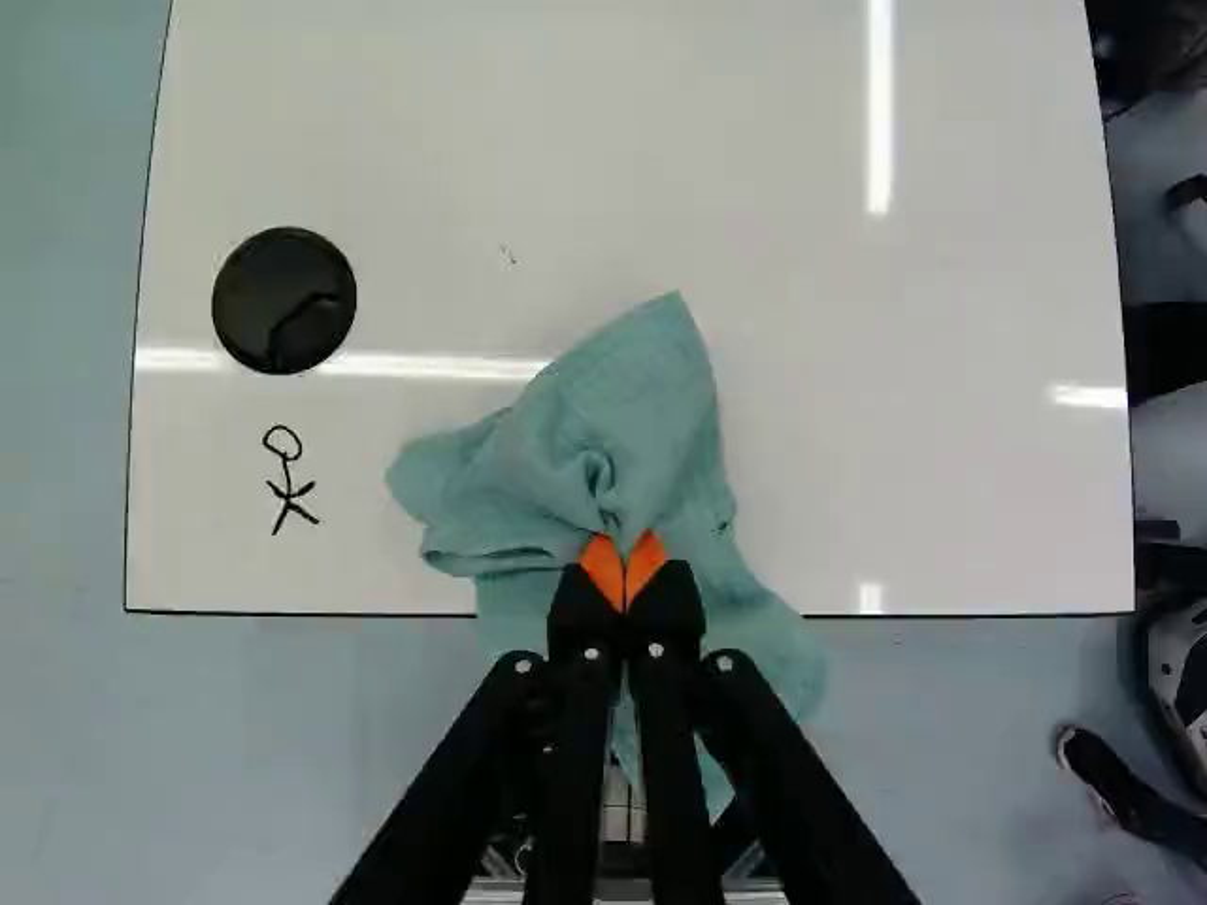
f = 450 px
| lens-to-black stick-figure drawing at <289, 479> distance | 11 in |
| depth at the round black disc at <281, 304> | 11 in |
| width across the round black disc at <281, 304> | 4 in |
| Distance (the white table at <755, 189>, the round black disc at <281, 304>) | 12 in |
